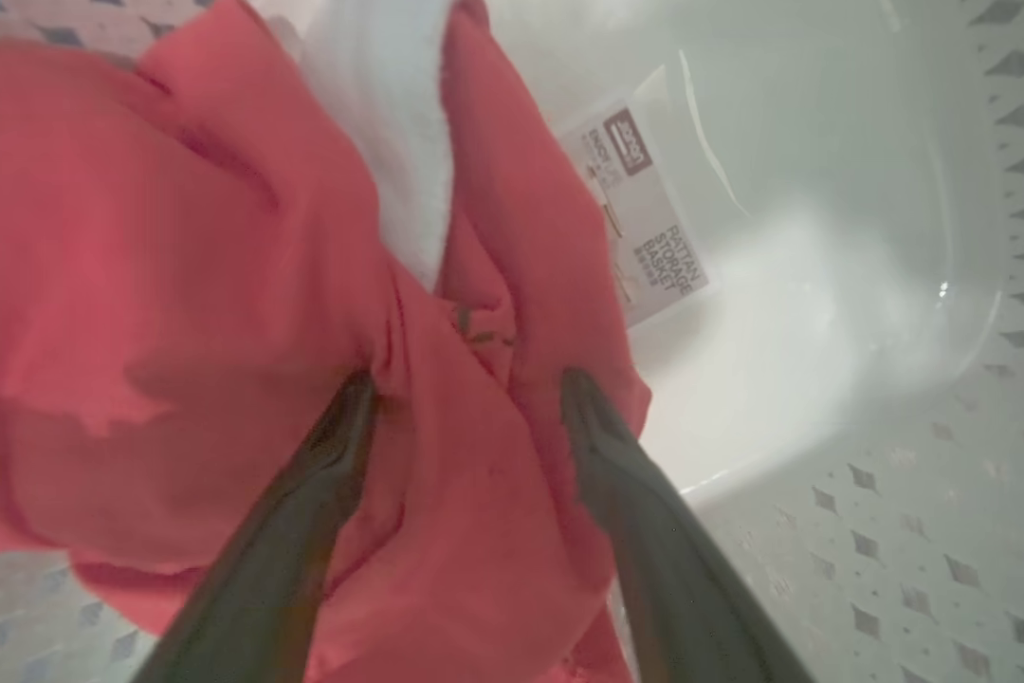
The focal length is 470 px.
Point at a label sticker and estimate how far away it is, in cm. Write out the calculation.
Position in the image: (658, 264)
Endpoints: (587, 114), (670, 305)
Span in the image = √((670 - 587)² + (305 - 114)²) = 208 px
Physical span ≈ 6.2 cm
Distance = focal length · physical span / span in the image = 470 · 6.2 / 208 = 14.0 cm
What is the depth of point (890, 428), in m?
0.141
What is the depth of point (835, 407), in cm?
15.2
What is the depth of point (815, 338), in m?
0.146
